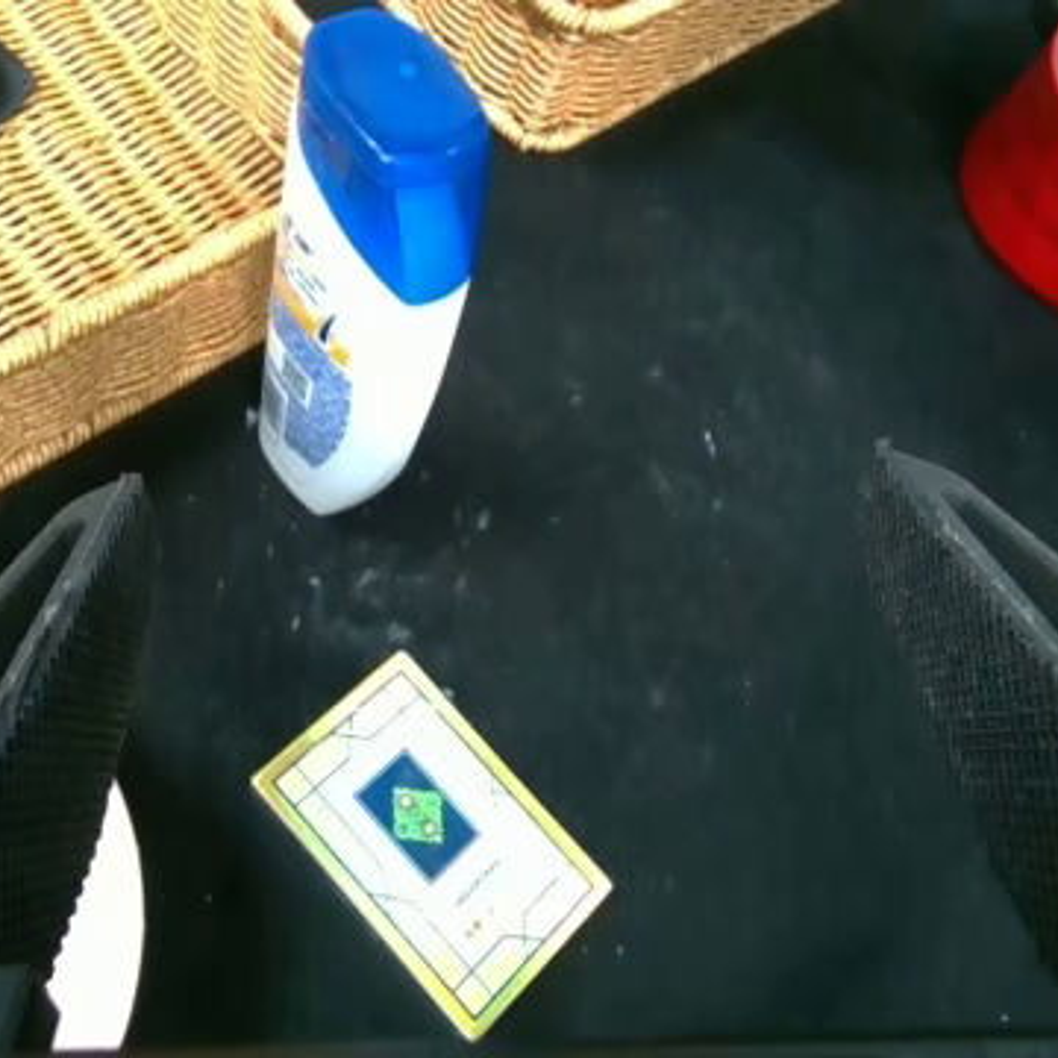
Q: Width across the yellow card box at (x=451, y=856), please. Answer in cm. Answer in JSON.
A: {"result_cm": 6.1}
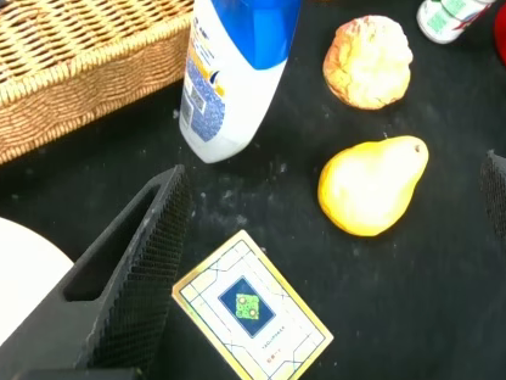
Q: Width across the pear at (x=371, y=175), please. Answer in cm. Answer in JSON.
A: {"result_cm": 6.4}
